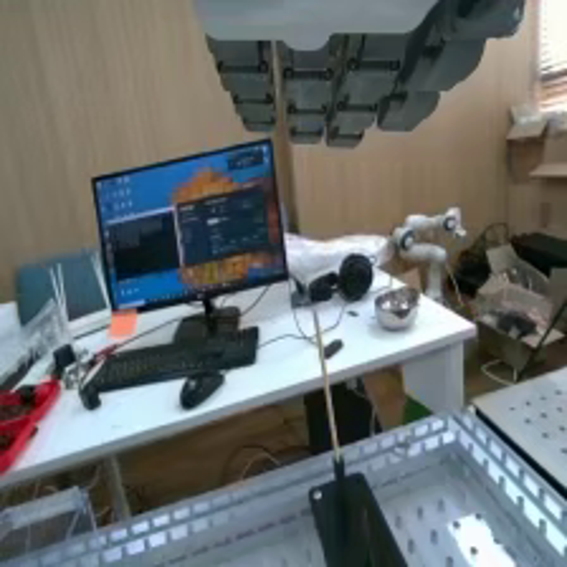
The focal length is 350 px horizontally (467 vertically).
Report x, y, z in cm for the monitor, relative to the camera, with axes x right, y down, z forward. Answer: -25.3, -12.7, 105.2
